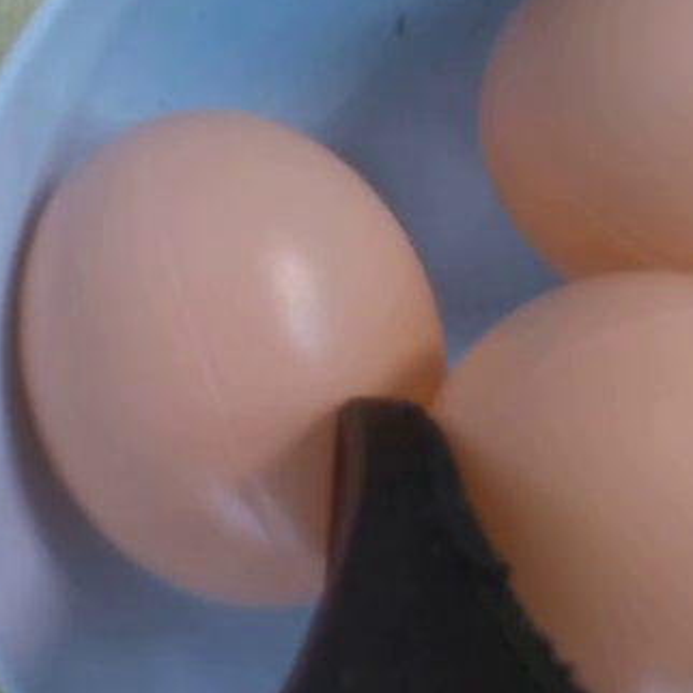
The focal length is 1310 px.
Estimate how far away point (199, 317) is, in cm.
11.9
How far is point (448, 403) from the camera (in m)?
0.115
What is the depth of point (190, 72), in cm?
14.4
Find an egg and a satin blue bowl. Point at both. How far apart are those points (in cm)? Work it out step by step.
Egg: at (229, 341), depth ≈ 11.8 cm
Satin blue bowl: at (1, 237), depth ≈ 12.3 cm
Offset in the image plane ≈ 2.3 cm
Depth offset = 12.3 - 11.8 = 0.5 cm
Total distance = √(offset in the image plane² + depth offset²) = √(2.3² + 0.5²) = 2.4 cm
